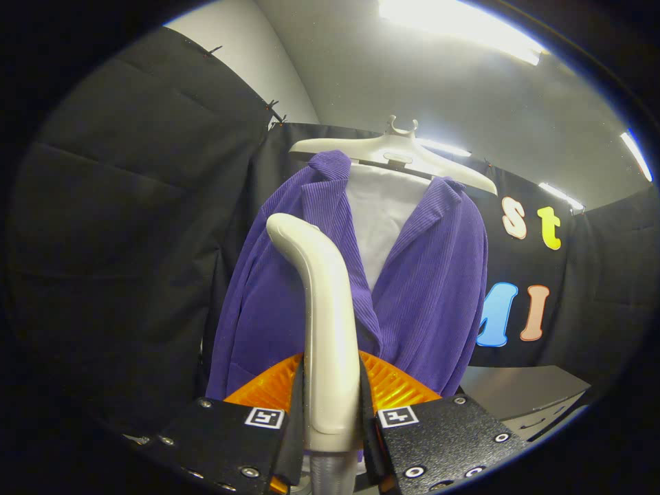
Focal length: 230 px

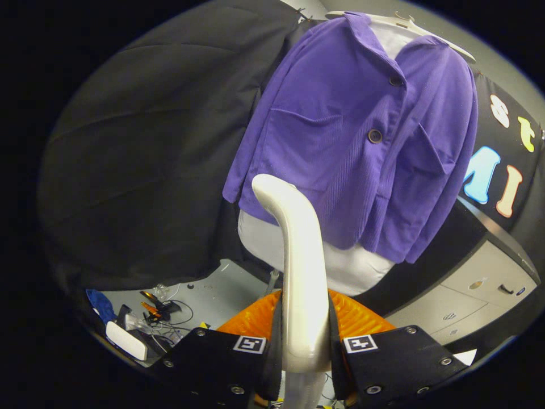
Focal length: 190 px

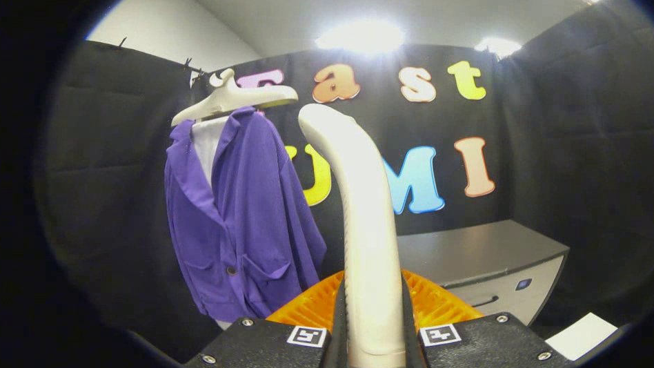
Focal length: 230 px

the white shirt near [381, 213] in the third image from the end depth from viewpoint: 12.1 inches
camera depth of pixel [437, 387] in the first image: 9.1 inches
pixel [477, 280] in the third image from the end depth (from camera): 10.3 inches
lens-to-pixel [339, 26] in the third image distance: 99.3 inches
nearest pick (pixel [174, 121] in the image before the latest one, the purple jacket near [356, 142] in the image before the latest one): The purple jacket near [356, 142] in the image before the latest one
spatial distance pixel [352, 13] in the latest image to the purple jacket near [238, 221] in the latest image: 126.3 inches
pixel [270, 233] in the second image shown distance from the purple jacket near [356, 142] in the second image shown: 8.3 inches
